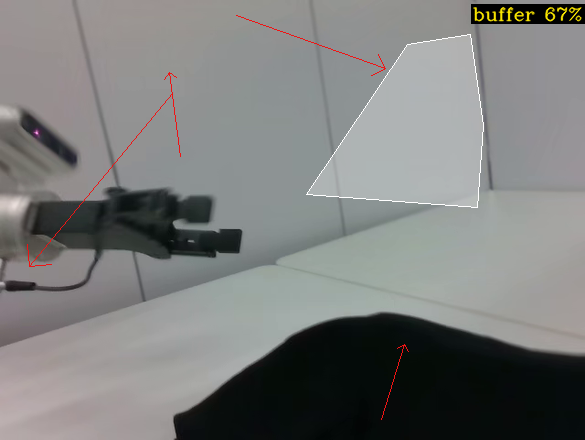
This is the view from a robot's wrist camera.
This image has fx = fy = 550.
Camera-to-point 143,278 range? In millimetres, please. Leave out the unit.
841
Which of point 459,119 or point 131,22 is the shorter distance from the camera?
point 131,22
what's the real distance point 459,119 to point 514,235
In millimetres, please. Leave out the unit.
400
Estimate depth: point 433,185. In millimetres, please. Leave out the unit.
1165
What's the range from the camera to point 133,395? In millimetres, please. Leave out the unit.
510
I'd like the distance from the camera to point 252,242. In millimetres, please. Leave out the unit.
936
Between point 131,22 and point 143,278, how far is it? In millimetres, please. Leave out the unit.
369
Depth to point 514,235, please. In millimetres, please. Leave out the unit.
861
